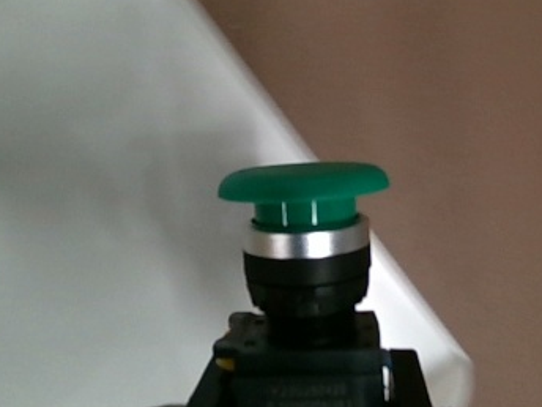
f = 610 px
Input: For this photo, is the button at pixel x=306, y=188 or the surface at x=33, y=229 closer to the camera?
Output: The button at pixel x=306, y=188 is the nearer one.
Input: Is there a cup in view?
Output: No, there is no cup in view.
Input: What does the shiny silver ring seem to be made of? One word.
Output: Metal
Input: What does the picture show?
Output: A green mushroom-shaped push button with a silver ring and a black body is seen against a white surface with a brown area beyond it.
